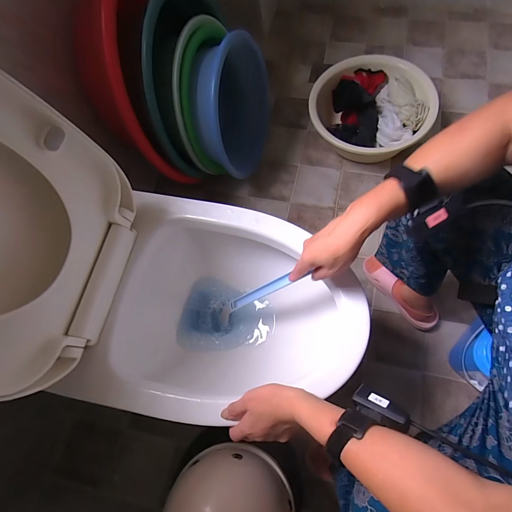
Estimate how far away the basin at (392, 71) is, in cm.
96.3
